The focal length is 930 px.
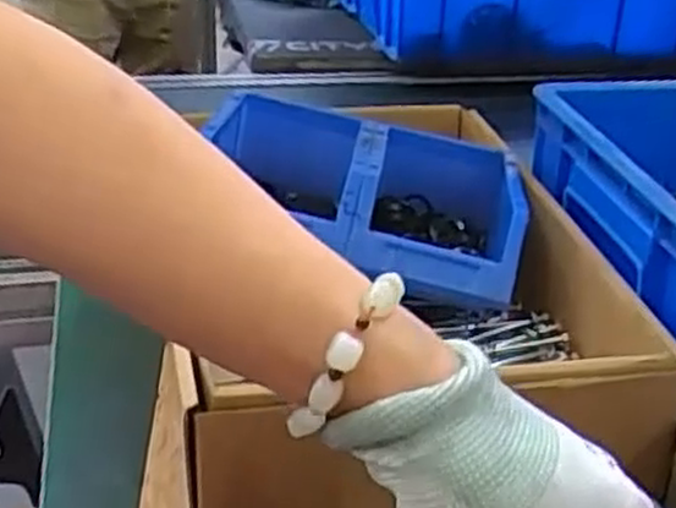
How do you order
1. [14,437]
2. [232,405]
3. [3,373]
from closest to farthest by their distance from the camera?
[232,405] < [3,373] < [14,437]

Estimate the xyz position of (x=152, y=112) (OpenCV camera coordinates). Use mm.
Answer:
(-58, -44, 294)

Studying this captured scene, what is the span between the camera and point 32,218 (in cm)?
29.3

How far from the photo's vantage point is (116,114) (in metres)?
0.292

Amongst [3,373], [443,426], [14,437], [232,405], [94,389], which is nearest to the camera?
[443,426]

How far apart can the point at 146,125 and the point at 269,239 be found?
5.2 cm

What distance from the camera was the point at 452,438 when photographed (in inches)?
10.56

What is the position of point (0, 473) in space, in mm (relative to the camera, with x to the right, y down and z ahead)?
(-481, 313, 1367)

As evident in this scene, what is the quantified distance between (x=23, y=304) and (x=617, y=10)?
2.799 ft

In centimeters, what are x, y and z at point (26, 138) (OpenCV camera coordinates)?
(-9.5, -3.5, 28.9)

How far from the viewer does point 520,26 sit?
1210 mm

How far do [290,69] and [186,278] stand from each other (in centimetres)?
94.5

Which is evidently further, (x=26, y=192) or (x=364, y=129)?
(x=364, y=129)

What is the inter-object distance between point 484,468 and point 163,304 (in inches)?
4.35

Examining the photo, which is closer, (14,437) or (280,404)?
(280,404)

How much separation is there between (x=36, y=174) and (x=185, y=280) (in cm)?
5.6

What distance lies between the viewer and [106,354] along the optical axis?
66.4 centimetres

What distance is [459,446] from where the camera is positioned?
268mm

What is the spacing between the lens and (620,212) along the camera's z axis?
0.571 metres

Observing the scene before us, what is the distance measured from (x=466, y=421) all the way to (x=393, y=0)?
3.490ft

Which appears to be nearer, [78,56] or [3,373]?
[78,56]

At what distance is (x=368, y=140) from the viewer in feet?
2.132

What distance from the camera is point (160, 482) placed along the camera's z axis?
1.707 feet
